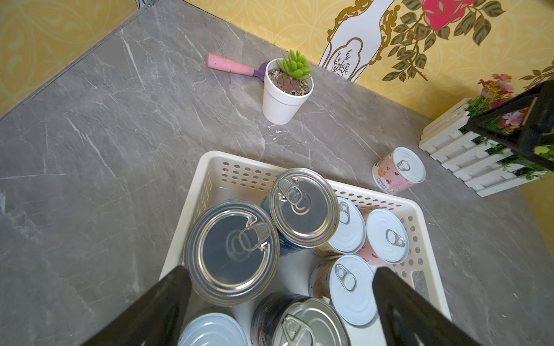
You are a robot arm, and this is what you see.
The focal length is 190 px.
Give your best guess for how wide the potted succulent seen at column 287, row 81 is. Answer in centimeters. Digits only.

9.0

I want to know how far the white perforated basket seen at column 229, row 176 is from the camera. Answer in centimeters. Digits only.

27.9

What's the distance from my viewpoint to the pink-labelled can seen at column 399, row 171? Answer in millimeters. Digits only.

367

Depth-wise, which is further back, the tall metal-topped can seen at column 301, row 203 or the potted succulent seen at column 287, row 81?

potted succulent

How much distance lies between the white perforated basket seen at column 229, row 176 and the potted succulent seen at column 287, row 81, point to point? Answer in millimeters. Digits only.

193

